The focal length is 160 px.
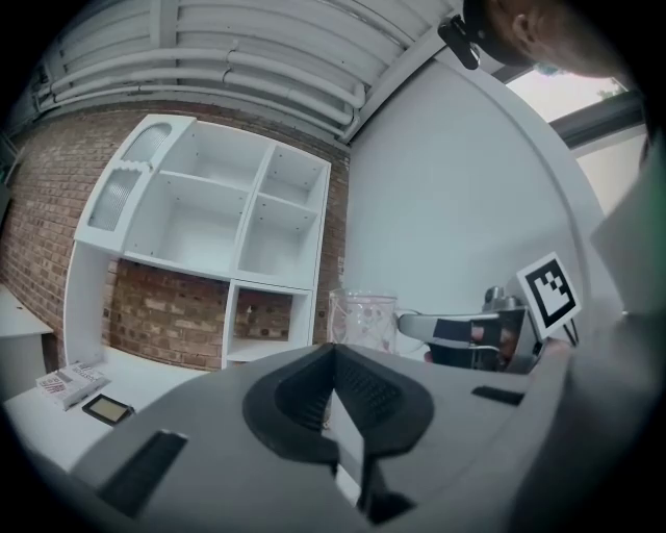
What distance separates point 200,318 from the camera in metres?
0.599

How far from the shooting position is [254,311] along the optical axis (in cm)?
73.3

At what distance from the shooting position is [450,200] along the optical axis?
514 millimetres

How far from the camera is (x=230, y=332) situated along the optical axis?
0.477 m

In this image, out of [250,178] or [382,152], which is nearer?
[250,178]

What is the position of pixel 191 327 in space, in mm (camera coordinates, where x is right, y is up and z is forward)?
(-671, -290, 570)

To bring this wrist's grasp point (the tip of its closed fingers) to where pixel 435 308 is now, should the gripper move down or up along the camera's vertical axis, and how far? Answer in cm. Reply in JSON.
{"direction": "down", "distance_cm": 10.2}

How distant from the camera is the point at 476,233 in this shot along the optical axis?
421 mm

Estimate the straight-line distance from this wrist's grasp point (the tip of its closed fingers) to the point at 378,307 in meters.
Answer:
0.063

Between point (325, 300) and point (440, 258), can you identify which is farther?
point (325, 300)

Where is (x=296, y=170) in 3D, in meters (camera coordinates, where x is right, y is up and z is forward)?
(-0.202, 0.524, 0.764)

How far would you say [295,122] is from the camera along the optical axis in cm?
107.9

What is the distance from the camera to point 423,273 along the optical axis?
58.0 centimetres

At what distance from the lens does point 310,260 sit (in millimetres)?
635

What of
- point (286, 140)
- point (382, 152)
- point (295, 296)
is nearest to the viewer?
point (295, 296)

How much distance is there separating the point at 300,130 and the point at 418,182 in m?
1.122

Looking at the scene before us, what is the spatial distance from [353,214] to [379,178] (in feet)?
0.995

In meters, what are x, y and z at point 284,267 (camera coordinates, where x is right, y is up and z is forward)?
(-0.248, -0.003, 0.781)

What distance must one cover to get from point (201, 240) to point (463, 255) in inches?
42.35

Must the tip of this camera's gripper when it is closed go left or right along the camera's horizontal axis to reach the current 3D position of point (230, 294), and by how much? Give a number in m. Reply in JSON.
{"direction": "left", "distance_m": 0.333}

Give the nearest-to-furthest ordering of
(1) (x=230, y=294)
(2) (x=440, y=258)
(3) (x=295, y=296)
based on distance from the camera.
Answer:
(1) (x=230, y=294), (2) (x=440, y=258), (3) (x=295, y=296)

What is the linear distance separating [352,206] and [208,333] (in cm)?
117.7

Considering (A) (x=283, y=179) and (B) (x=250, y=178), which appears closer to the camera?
(B) (x=250, y=178)

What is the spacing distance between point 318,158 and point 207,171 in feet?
1.987

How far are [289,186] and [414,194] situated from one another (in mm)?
698

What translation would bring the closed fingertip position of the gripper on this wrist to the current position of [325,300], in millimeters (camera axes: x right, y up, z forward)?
(-57, -153, 833)

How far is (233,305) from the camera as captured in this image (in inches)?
19.43
